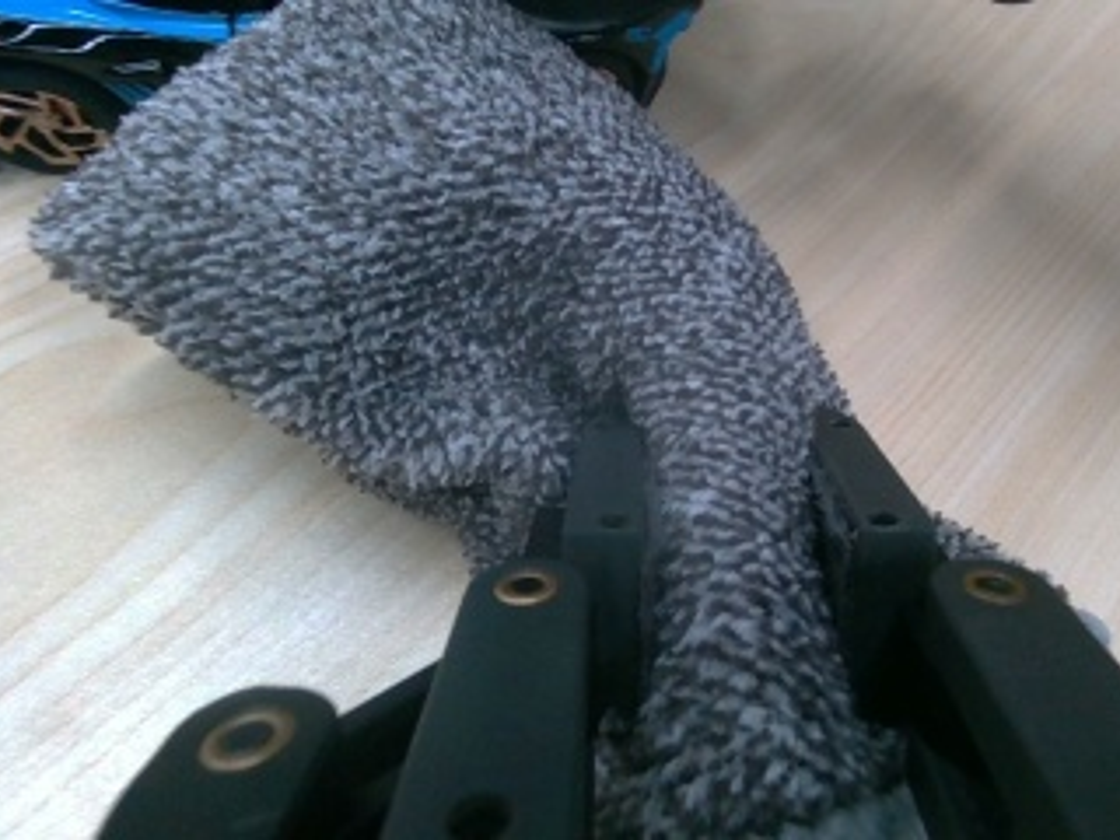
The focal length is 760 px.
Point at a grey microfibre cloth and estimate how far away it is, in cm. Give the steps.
Pixel: (477, 299)
Edges: (213, 53), (888, 749)
Apparent span = sqrt((888 - 213)^2 + (749 - 53)^2) = 970 px
Physical span: about 10.3 cm
Depth = focal length * physical span / apparent span = 760 * 10.3 / 970 = 8.1 cm
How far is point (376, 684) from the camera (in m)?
0.109
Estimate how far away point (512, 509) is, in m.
0.092
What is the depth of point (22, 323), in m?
0.118
